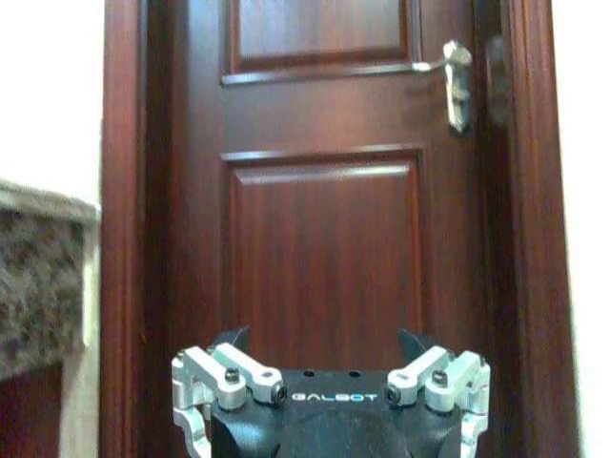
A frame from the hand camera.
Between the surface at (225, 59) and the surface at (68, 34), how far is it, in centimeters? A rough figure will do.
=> 29 centimeters
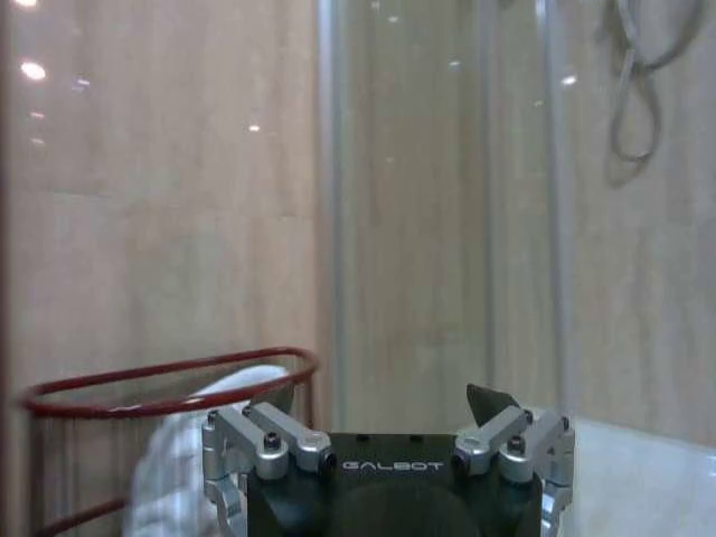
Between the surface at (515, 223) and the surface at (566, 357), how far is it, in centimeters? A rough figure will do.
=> 36 centimeters
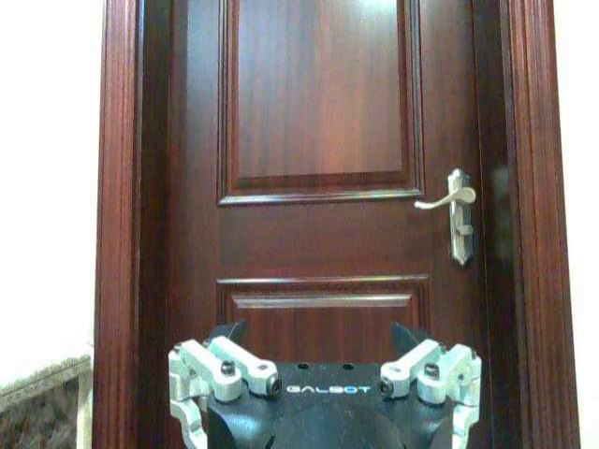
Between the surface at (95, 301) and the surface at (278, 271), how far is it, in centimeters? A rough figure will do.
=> 33 centimeters
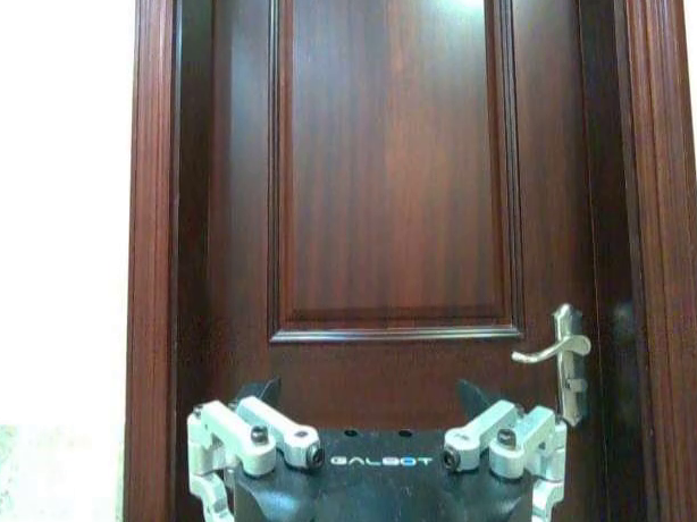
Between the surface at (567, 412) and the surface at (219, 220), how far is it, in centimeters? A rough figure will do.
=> 63 centimeters
